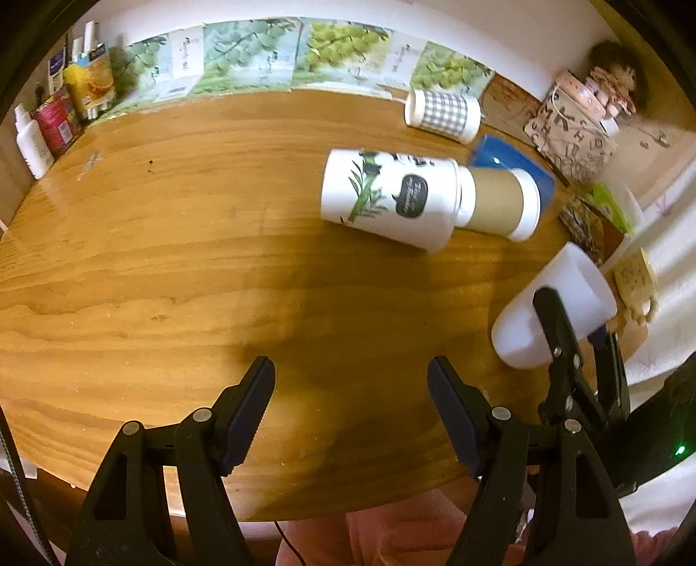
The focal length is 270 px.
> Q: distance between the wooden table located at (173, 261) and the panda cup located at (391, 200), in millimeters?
152 millimeters
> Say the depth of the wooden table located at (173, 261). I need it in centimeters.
15.7 centimeters
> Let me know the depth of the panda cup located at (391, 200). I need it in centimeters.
15.3 centimeters
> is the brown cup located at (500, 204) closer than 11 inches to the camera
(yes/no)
yes
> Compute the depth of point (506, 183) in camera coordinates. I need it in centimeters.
18.2 centimeters
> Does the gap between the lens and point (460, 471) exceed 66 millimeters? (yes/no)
yes
